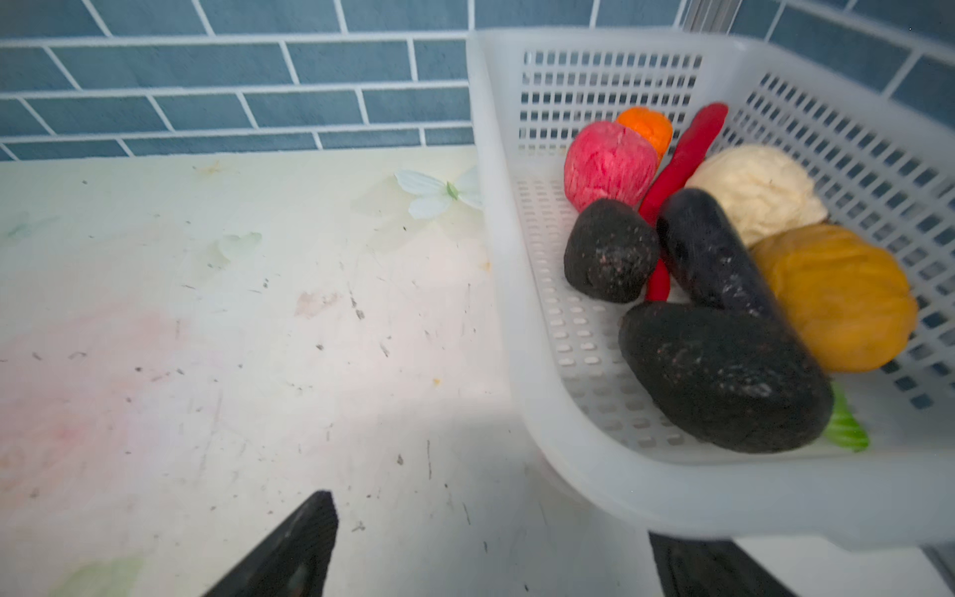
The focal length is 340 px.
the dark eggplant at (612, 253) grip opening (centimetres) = 5.6
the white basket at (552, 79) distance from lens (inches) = 12.1
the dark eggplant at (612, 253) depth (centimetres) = 20.7
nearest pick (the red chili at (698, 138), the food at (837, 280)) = food
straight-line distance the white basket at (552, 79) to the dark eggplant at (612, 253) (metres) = 0.194
